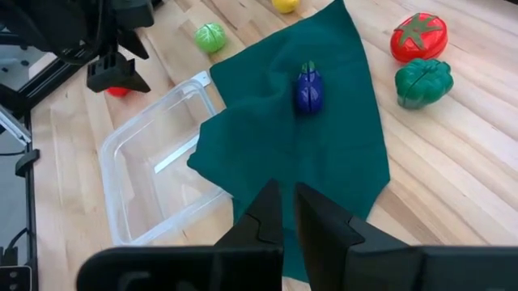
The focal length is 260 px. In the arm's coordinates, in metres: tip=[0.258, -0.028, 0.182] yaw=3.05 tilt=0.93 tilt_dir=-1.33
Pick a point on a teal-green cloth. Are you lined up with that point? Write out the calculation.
Teal-green cloth: pixel (307, 153)
Going straight down, the gripper lands at: (341, 250)
Error right in the image ~ -0.022 m
Error up in the image ~ 0.108 m
Image right, in the arm's axes = (cos(yaw), sin(yaw)) = (cos(3.05), sin(3.05)) = (-0.996, 0.091)
Image up, in the arm's axes = (-sin(yaw), cos(yaw)) = (-0.091, -0.996)
Move = error right * image right + error up * image up = -0.022 * (-0.996, 0.091) + 0.108 * (-0.091, -0.996) = (0.012, -0.110) m
New position = tip + move = (0.258, -0.028) + (0.012, -0.110) = (0.270, -0.138) m
Distance to move = sqrt(0.012**2 + (-0.110)**2) = 0.111 m
Lined up (within 0.02 m)? 0.111 >= 0.02, so no
